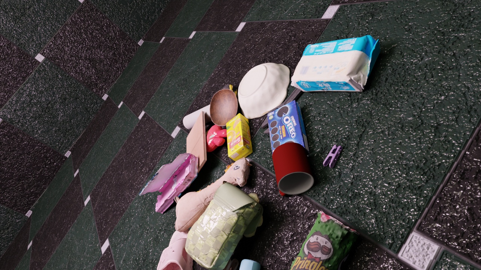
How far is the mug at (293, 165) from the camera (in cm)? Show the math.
Edges: (285, 143), (298, 194)
True span ≈ 11.1 cm
Span in the image = √((298 - 285)² + (194 - 143)²) = 53 px
Focal length ≈ 340 px
Depth = focal length · true span / span in the image = 340 · 11.1 / 53 = 71.2 cm
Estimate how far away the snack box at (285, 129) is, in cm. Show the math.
Edges: (294, 100), (273, 152)
True span ≈ 13.1 cm
Span in the image = √((294 - 273)² + (152 - 100)²) = 56 px
Depth = focal length · true span / span in the image = 340 · 13.1 / 56 = 79.5 cm
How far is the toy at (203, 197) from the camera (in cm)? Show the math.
Edges: (174, 224), (250, 164)
True span ≈ 25.6 cm
Span in the image = √((250 - 174)² + (224 - 164)²) = 97 px
Depth = focal length · true span / span in the image = 340 · 25.6 / 97 = 89.7 cm
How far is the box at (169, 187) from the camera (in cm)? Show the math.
Edges: (198, 160), (155, 207)
True span ≈ 19.1 cm
Span in the image = √((198 - 155)² + (207 - 160)²) = 64 px
Depth = focal length · true span / span in the image = 340 · 19.1 / 64 = 101.5 cm
